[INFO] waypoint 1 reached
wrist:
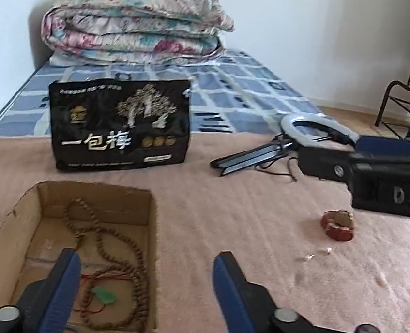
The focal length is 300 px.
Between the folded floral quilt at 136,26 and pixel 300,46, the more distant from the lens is pixel 300,46.
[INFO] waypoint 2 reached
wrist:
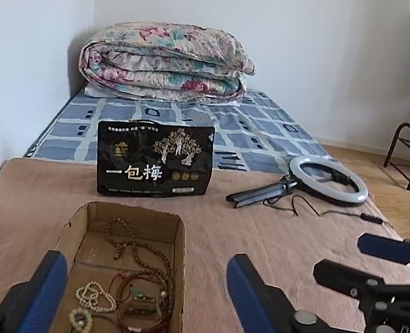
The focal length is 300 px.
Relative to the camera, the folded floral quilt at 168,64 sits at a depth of 118.2 cm.
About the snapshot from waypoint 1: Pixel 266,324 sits 8.2 cm from the camera.
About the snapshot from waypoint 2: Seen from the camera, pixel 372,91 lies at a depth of 191.5 cm.
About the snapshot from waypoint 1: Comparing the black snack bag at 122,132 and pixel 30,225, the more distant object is the black snack bag at 122,132.
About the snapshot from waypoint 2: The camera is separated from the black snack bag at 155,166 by 58.5 cm.
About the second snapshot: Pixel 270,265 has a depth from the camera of 49.4 cm.
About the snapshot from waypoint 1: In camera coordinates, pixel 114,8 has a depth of 92.9 cm.
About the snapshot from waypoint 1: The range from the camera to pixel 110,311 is 27.9 cm.
